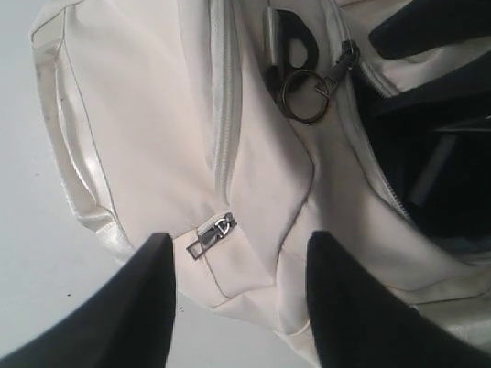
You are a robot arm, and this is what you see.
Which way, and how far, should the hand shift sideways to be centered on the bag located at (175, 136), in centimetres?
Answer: 4.1 cm left.
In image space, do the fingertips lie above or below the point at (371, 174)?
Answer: In the picture, the fingertips are below the point at (371, 174).
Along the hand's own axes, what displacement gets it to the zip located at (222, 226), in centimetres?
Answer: Move the gripper 0.9 cm left, 8.3 cm down and 15.8 cm forward.
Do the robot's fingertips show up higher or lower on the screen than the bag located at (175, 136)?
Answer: In the image, the robot's fingertips appear lower than the bag located at (175, 136).
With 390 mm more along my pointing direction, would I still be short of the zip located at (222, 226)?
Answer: no
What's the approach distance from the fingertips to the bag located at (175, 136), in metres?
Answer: That'd be 0.185 m.
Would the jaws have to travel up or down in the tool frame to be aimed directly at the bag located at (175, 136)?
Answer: You'd move down.
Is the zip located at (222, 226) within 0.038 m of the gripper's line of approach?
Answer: no
